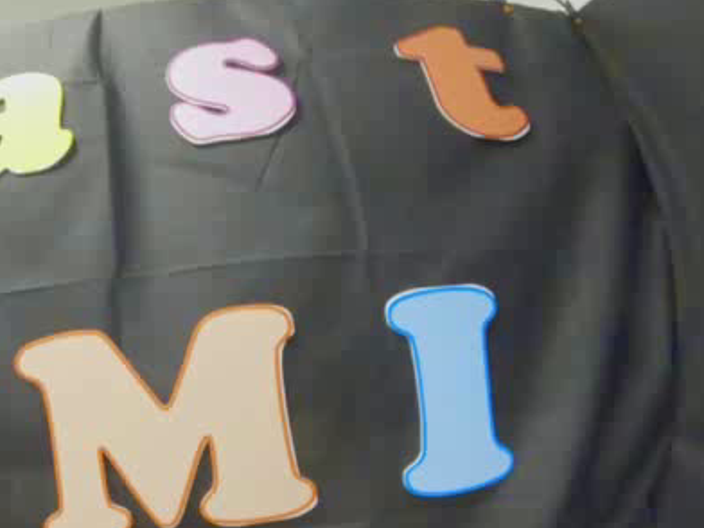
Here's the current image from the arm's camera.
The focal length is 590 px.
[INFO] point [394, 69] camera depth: 0.925 meters
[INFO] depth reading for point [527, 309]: 0.798 meters
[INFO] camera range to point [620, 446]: 0.765 meters
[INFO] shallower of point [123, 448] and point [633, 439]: point [123, 448]
